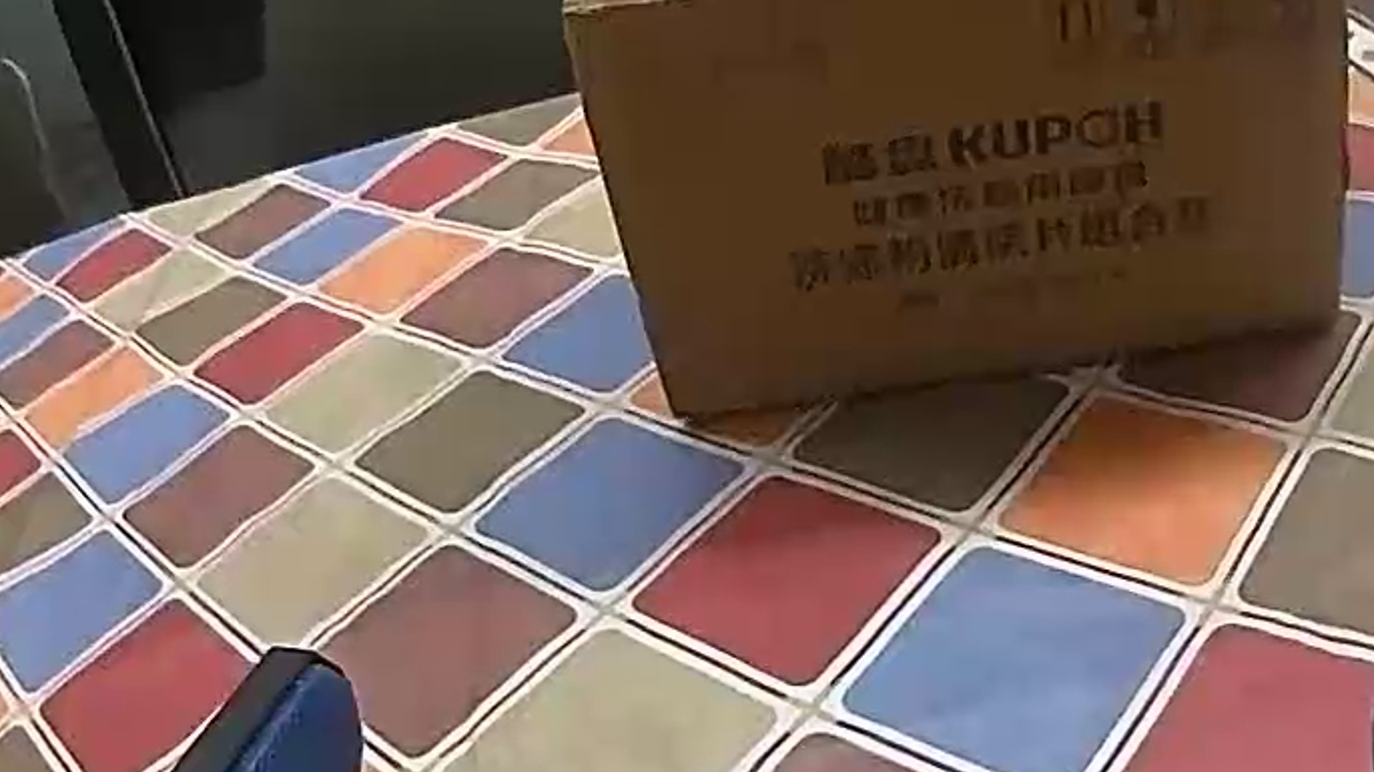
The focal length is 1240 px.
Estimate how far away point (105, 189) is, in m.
1.54
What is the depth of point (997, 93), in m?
0.35
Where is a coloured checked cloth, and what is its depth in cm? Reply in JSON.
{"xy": [680, 752], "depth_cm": 29.9}
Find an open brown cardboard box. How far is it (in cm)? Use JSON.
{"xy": [959, 131], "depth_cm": 35.7}
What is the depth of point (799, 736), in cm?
29.8
